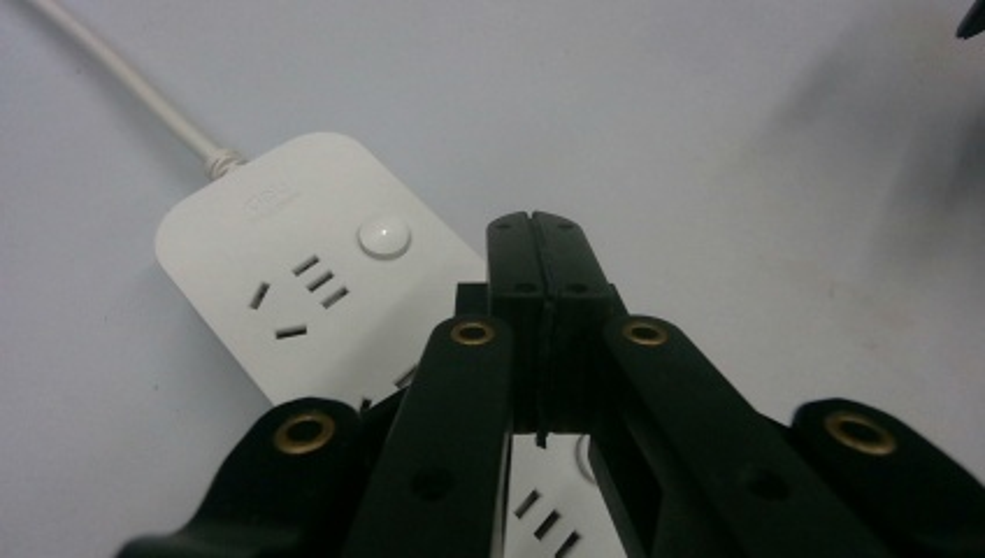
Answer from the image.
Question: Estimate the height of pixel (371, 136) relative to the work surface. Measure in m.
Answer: 0.000 m

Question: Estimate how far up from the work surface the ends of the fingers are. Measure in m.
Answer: 0.062 m

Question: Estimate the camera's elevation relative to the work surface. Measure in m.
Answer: 0.160 m

